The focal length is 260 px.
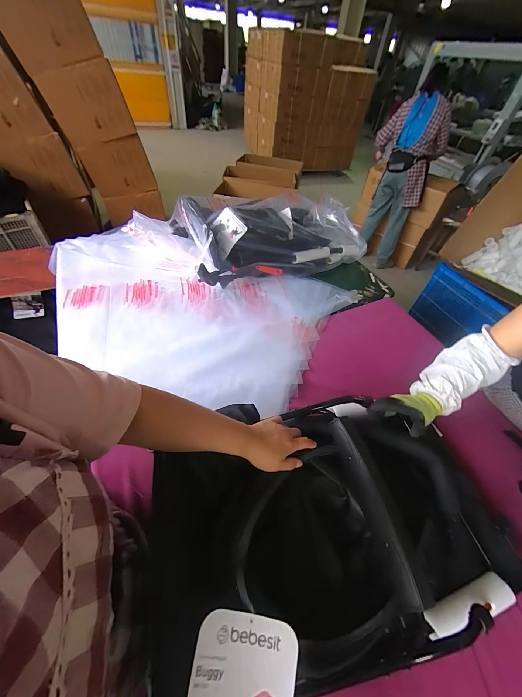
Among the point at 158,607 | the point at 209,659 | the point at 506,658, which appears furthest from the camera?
the point at 506,658

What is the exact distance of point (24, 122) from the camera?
44.08 inches

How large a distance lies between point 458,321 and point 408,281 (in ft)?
2.725

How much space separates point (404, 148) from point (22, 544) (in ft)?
7.406

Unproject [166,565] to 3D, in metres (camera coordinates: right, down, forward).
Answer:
(-0.143, 0.327, 0.397)

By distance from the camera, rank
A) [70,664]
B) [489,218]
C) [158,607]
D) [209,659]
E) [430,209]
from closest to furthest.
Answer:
[70,664]
[209,659]
[158,607]
[489,218]
[430,209]

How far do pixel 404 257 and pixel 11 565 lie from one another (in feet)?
8.893

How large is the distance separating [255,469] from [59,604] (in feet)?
1.050

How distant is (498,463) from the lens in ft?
2.297

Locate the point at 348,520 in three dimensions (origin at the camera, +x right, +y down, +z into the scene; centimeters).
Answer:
(17.9, 35.3, 53.9)

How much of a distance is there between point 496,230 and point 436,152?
66.4 centimetres

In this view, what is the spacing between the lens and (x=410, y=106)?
1.495 metres

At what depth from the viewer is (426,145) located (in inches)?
61.90

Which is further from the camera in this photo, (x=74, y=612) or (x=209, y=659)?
(x=209, y=659)

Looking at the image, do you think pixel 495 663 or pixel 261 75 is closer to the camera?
pixel 495 663

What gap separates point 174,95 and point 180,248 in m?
0.868

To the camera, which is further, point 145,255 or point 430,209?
point 430,209

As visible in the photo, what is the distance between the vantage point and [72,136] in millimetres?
1227

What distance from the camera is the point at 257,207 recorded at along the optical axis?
3.346 ft

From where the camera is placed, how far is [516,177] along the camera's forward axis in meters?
1.090

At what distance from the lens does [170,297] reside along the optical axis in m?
0.937

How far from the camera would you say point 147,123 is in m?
1.513

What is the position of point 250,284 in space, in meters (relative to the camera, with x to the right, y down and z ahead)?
(-0.042, -0.258, 1.059)
